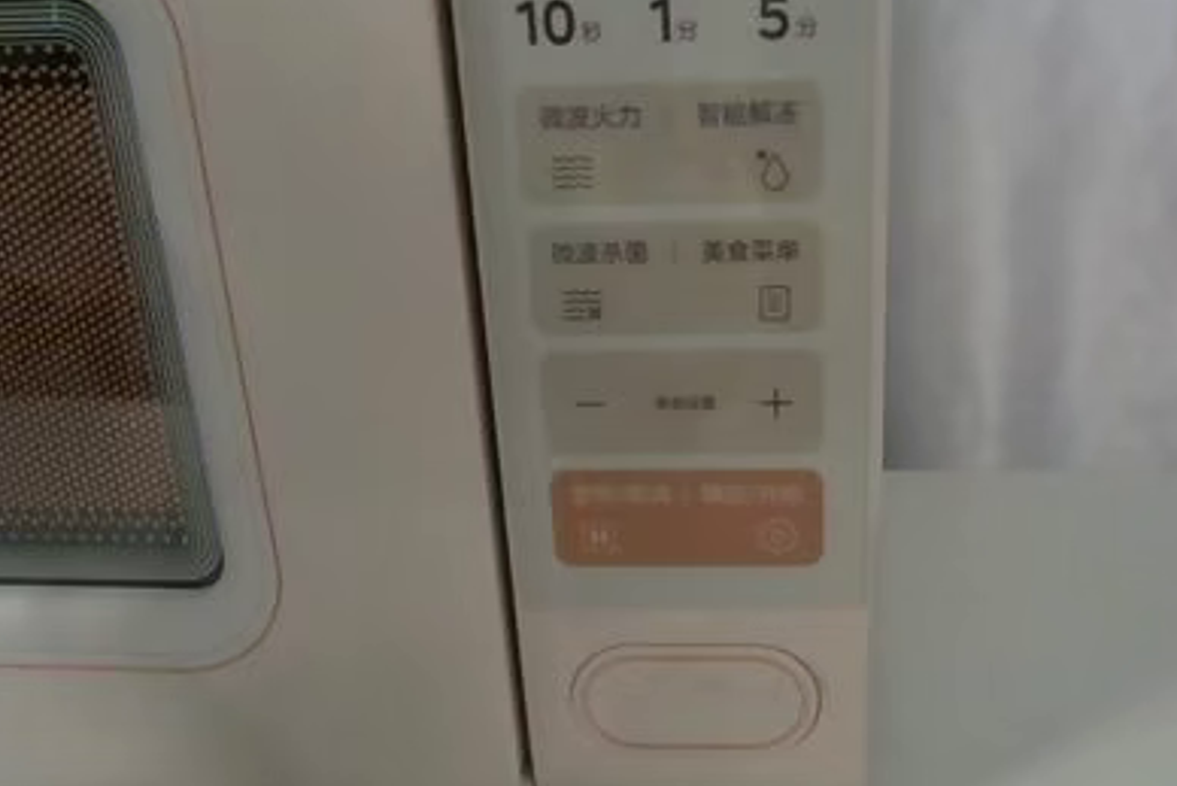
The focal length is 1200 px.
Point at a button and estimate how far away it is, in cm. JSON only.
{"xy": [662, 699], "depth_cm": 27.7}
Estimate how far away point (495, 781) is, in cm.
29.0
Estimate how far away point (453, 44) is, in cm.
22.7
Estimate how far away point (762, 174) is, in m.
0.230
